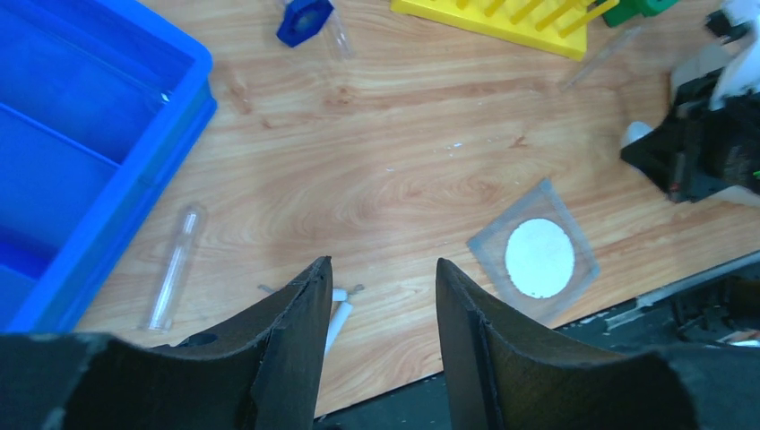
Estimate the offset from the camera to the test tube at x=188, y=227 in meters, expressed along x right, y down, z forward.
(-0.160, 0.007, 0.311)
